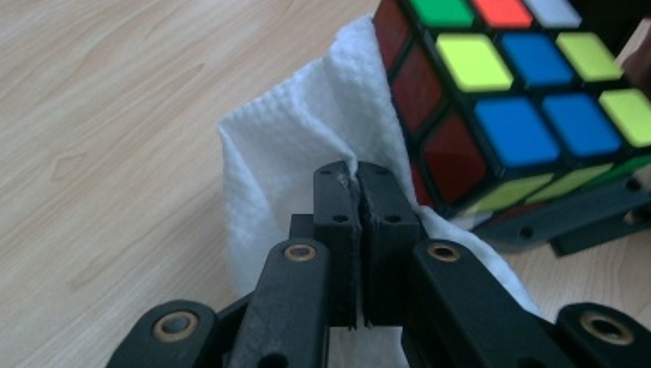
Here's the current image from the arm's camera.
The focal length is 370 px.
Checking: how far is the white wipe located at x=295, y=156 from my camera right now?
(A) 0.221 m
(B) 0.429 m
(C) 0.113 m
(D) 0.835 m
(C) 0.113 m
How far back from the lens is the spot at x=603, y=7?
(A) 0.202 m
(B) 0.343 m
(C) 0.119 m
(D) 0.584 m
(C) 0.119 m
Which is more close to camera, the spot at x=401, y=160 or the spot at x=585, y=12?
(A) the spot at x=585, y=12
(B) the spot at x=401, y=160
(B) the spot at x=401, y=160
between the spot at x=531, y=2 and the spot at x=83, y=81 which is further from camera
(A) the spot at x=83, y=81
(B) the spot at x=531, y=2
(A) the spot at x=83, y=81
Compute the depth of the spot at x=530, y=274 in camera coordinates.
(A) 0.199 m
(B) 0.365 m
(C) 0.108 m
(A) 0.199 m
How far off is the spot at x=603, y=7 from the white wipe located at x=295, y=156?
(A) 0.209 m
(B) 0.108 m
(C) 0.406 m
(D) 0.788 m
(B) 0.108 m
